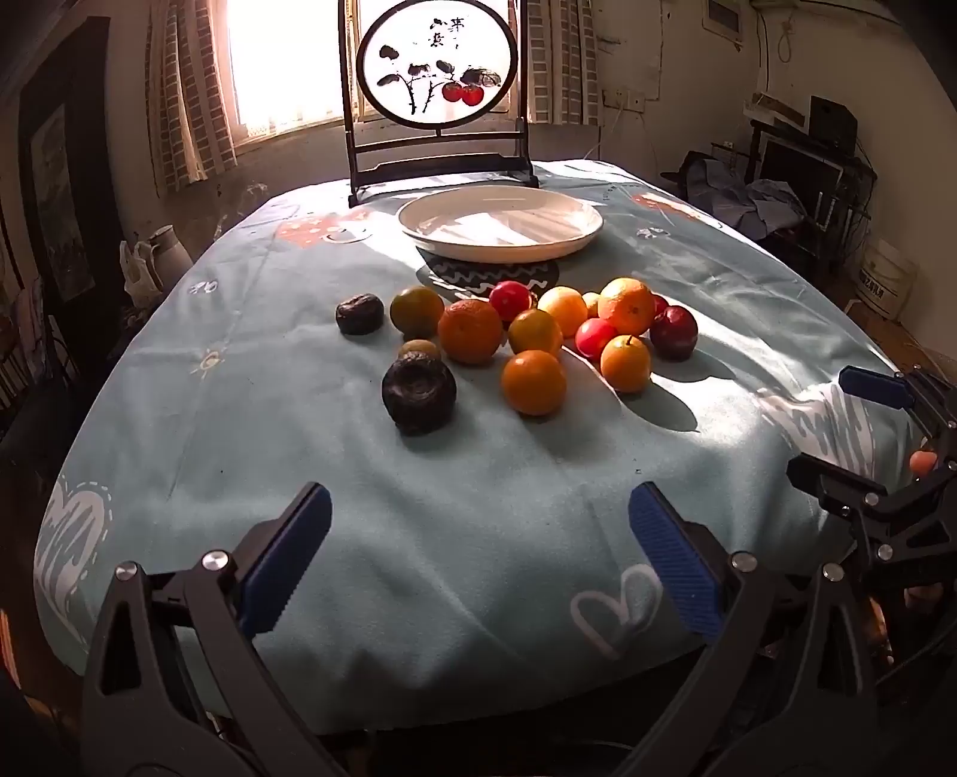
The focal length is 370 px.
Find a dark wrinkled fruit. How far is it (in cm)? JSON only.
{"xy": [417, 384], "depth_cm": 21.4}
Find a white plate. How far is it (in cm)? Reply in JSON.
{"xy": [493, 225], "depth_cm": 45.7}
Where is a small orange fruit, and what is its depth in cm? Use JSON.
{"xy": [626, 303], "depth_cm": 24.7}
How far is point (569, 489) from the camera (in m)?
0.168
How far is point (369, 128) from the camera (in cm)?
102.9
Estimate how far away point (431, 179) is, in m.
0.722
